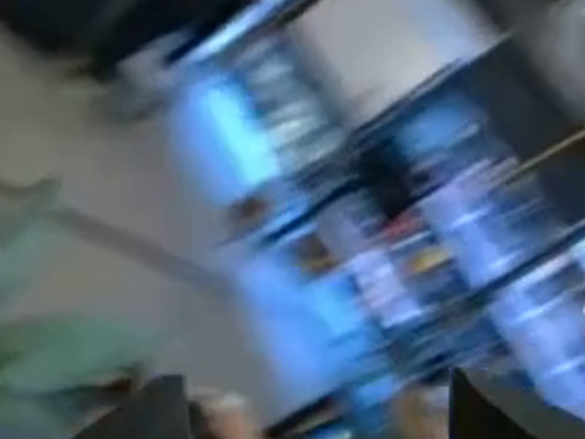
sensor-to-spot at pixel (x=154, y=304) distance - 299 centimetres
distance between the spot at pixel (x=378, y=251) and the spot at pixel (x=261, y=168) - 75 centimetres
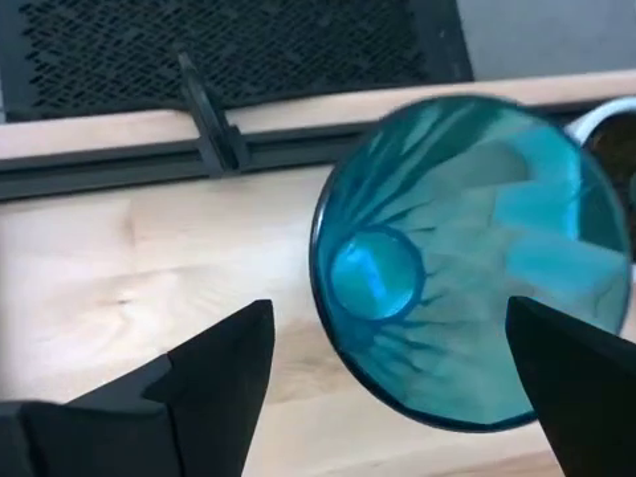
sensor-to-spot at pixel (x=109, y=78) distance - 56 centimetres
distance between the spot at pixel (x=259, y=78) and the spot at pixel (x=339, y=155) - 35 centimetres
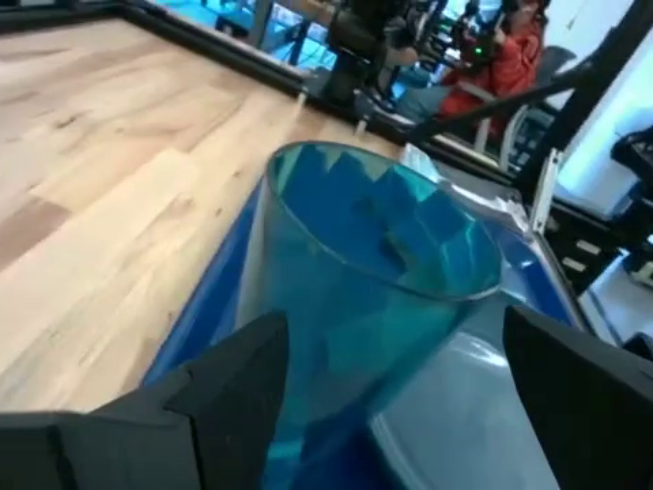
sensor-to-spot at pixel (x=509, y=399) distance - 31 centimetres
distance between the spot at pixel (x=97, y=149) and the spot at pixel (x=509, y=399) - 40 centimetres
